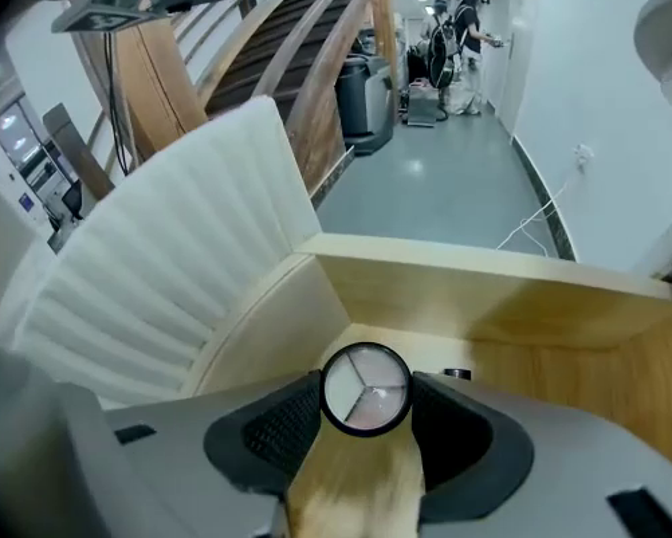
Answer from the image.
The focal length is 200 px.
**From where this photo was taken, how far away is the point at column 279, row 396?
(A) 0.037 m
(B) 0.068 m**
B

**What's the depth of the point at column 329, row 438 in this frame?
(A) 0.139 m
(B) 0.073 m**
A

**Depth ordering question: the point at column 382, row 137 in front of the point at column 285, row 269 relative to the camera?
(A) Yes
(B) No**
B

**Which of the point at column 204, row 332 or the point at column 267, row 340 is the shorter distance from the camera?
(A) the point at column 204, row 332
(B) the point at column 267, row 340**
A

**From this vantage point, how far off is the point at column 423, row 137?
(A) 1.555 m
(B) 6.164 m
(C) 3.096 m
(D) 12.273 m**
A

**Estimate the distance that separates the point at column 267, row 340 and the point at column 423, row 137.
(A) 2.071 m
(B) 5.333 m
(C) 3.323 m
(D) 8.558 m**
A

